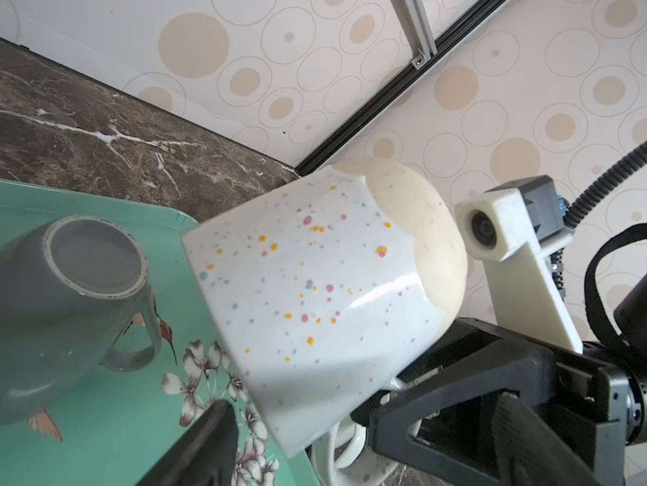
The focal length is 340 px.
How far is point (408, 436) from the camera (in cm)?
14.4
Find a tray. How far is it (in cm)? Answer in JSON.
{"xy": [45, 482], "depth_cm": 19.4}
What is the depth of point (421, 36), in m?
0.756
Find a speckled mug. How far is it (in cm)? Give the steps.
Position in the image: (329, 269)
Opposite edges: (227, 349), (458, 232)
Size in the image = sqrt((458 - 227)^2 + (349 - 232)^2) = 259 px
Actual size: about 8.6 cm
Depth = focal length * actual size / size in the image = 340 * 8.6 / 259 = 11.3 cm
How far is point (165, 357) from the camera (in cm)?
29.6
